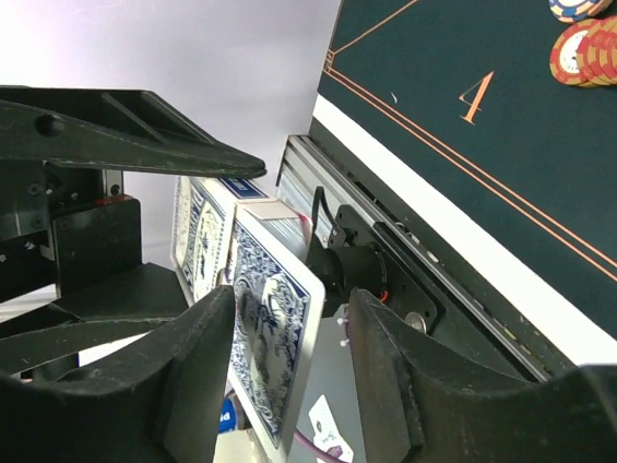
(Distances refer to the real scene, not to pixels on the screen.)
point-to-point distance point [268, 83]–point [536, 279] = 43.9 centimetres
which farther point [75, 176] vs point [268, 83] = point [268, 83]
estimated depth of point [282, 135] = 67.5 centimetres
point [254, 214] depth (from camera) = 14.2 centimetres
distance camera to point [313, 177] = 62.1 centimetres
nearer item, point [536, 279] vs point [296, 22] = point [536, 279]
